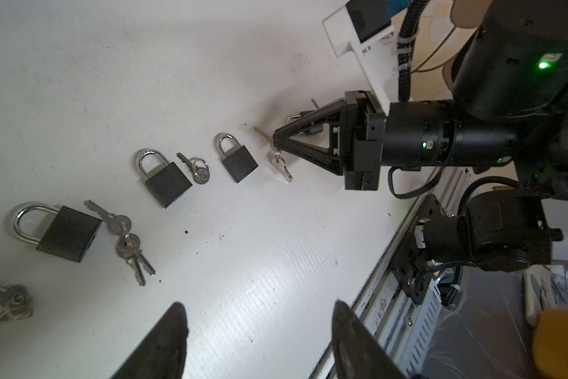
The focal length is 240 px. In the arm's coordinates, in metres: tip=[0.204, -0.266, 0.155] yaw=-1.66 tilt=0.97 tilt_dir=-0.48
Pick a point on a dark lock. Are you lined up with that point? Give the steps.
Dark lock: at (70, 234)
Going straight down, the gripper lands at: (177, 301)
Offset right in the image: about -0.085 m
Offset up in the image: about 0.045 m
Image right, in the arm's axes = (cos(yaw), sin(yaw)) = (cos(-1.66), sin(-1.66)) = (-0.089, -0.996)
Image up, in the arm's axes = (-sin(yaw), cos(yaw)) = (0.996, -0.089)
Move = offset right * image right + offset up * image up = -0.085 * (-0.089, -0.996) + 0.045 * (0.996, -0.089) = (0.052, 0.081) m
New position = tip + move = (0.204, -0.266) + (0.052, 0.081) = (0.256, -0.185) m
Distance to move = sqrt(0.052^2 + 0.081^2) = 0.096 m
Lined up (within 0.02 m)? 0.096 >= 0.02, so no
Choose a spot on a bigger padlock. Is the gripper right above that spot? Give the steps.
Bigger padlock: at (169, 183)
Going straight down, the gripper lands at: (177, 301)
Offset right in the image: about -0.022 m
Offset up in the image: about 0.093 m
Image right, in the arm's axes = (cos(yaw), sin(yaw)) = (cos(-1.66), sin(-1.66)) = (-0.089, -0.996)
Image up, in the arm's axes = (-sin(yaw), cos(yaw)) = (0.996, -0.089)
Move = offset right * image right + offset up * image up = -0.022 * (-0.089, -0.996) + 0.093 * (0.996, -0.089) = (0.095, 0.014) m
New position = tip + move = (0.204, -0.266) + (0.095, 0.014) = (0.299, -0.252) m
Distance to move = sqrt(0.095^2 + 0.014^2) = 0.096 m
Lined up (within 0.02 m)? 0.096 >= 0.02, so no
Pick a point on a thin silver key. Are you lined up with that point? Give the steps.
Thin silver key: at (279, 162)
Going straight down, the gripper lands at: (177, 301)
Offset right in the image: about 0.105 m
Offset up in the image: about 0.147 m
Image right, in the arm's axes = (cos(yaw), sin(yaw)) = (cos(-1.66), sin(-1.66)) = (-0.089, -0.996)
Image up, in the arm's axes = (-sin(yaw), cos(yaw)) = (0.996, -0.089)
Move = offset right * image right + offset up * image up = 0.105 * (-0.089, -0.996) + 0.147 * (0.996, -0.089) = (0.137, -0.118) m
New position = tip + move = (0.204, -0.266) + (0.137, -0.118) = (0.341, -0.384) m
Distance to move = sqrt(0.137^2 + (-0.118)^2) = 0.181 m
Lined up (within 0.02 m)? 0.181 >= 0.02, so no
